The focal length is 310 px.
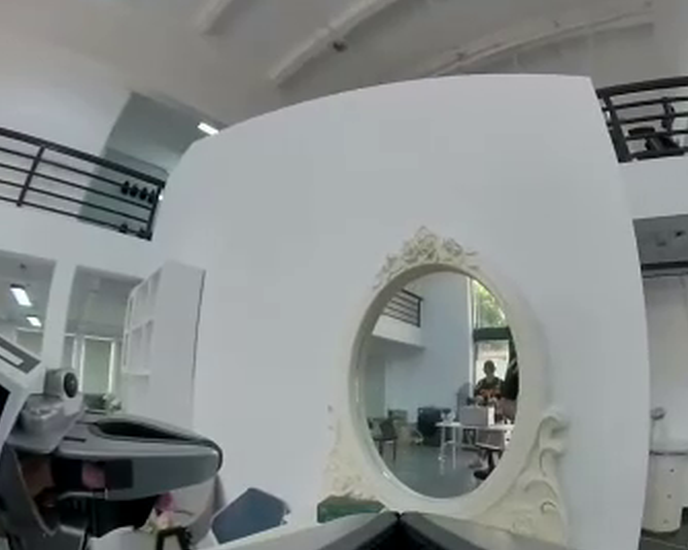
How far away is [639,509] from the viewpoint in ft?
0.97

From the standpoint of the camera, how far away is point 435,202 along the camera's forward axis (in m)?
0.84

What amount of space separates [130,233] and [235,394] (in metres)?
3.30

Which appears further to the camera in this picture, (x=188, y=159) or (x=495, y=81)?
(x=188, y=159)

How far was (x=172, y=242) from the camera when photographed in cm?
273.9

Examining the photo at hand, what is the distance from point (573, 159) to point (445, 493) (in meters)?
0.85

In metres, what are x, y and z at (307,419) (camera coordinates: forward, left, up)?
(0.944, 0.130, -0.458)

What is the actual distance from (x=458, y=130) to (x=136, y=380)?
2.12 metres

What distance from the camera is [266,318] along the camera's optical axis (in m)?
1.27

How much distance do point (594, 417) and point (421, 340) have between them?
0.44m

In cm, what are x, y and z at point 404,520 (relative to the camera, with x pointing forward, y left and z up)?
(8.2, -1.8, -8.2)

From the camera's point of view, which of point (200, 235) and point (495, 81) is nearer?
point (495, 81)

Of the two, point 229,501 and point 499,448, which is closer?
point 499,448

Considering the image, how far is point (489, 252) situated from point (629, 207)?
33.0 centimetres

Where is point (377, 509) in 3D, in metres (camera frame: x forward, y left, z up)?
(0.625, -0.065, -0.575)

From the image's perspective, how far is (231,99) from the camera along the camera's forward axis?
472.0 centimetres

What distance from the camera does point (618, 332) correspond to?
446 millimetres

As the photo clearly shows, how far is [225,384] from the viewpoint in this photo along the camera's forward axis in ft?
4.61

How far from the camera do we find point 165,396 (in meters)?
1.56

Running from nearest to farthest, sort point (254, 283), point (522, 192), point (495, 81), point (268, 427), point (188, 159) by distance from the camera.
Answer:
point (522, 192) → point (495, 81) → point (268, 427) → point (254, 283) → point (188, 159)

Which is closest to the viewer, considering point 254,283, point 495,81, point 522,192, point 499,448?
point 499,448

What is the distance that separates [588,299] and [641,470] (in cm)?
35.4

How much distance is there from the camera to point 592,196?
0.57m
